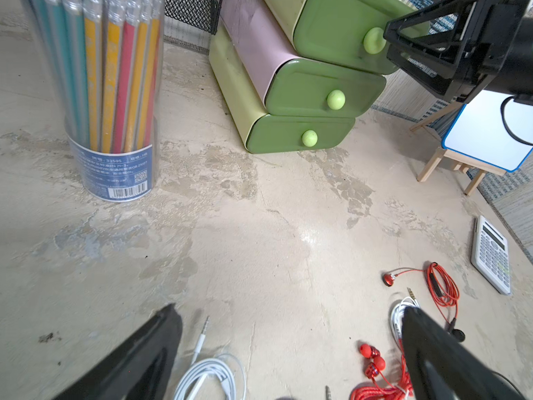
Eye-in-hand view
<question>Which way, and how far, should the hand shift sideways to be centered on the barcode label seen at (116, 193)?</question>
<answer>left: 169 mm</answer>
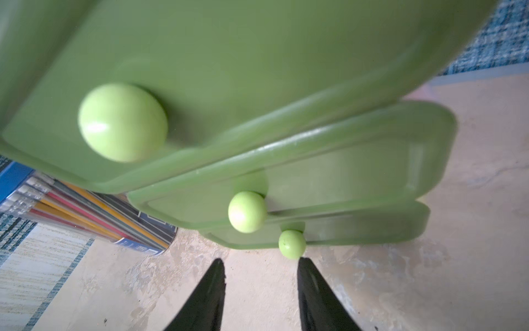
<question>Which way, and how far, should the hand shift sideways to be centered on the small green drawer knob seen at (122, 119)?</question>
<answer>left: 39 mm</answer>
